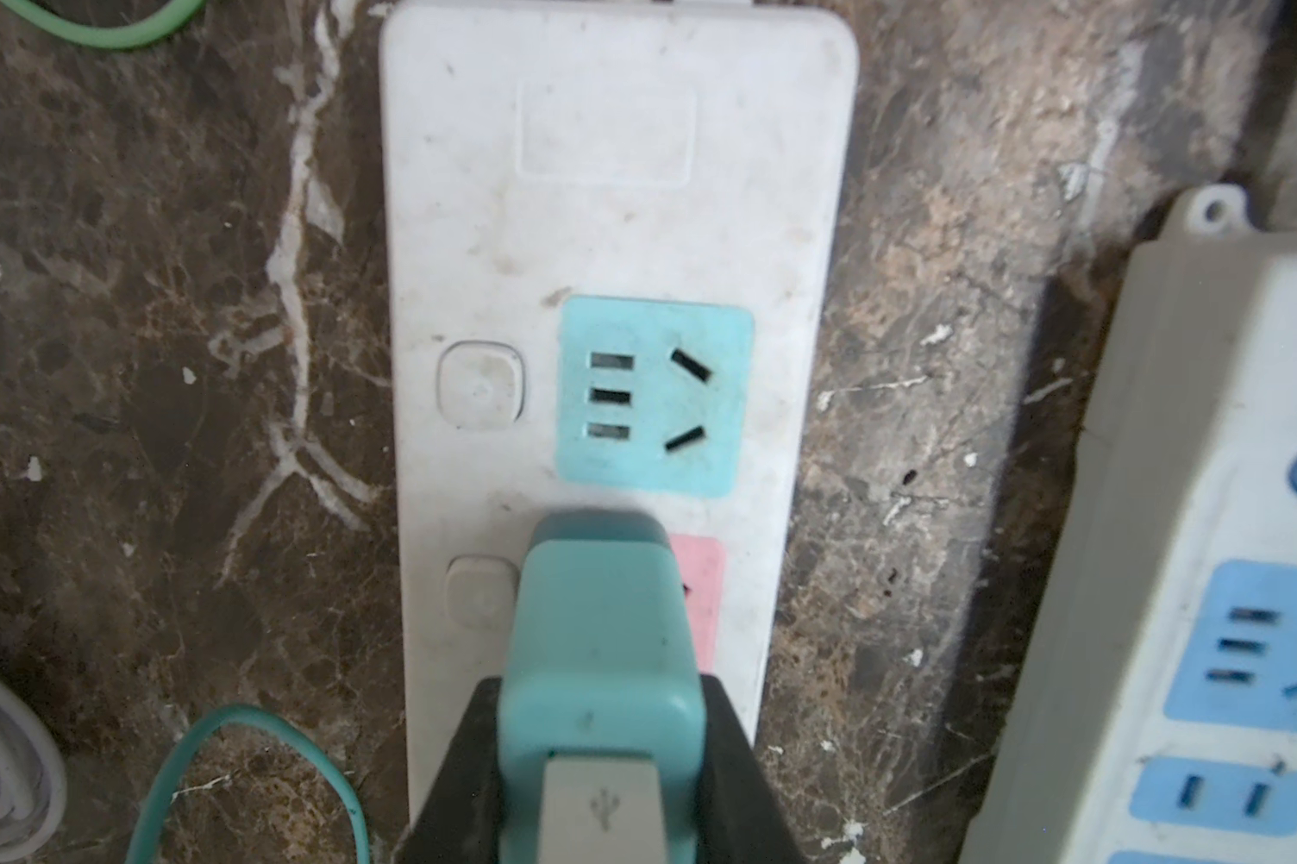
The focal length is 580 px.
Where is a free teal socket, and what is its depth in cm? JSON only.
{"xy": [657, 361], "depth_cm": 10.4}
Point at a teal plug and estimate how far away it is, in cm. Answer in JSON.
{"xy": [599, 691], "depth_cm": 7.0}
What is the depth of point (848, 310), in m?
0.128
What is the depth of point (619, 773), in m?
0.067
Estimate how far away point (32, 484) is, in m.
0.159
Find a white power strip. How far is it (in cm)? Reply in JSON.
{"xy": [617, 146], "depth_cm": 9.5}
